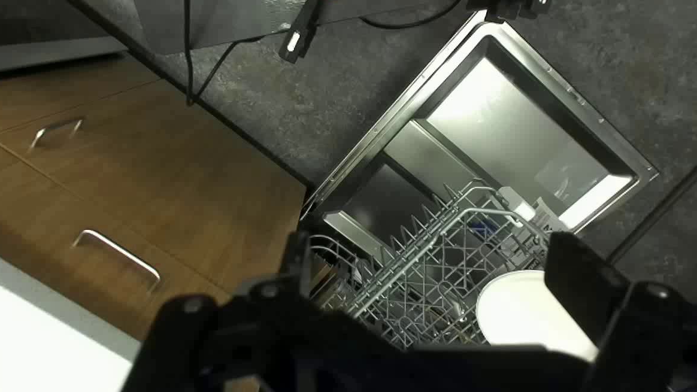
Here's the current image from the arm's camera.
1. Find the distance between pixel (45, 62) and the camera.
77.4 cm.
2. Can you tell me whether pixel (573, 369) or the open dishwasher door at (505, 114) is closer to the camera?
Pixel (573, 369).
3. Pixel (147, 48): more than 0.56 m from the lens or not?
Yes.
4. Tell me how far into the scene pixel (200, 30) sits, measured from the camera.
45.3 cm.
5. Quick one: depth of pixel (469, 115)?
103.2 cm.
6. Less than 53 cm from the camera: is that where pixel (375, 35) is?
No.
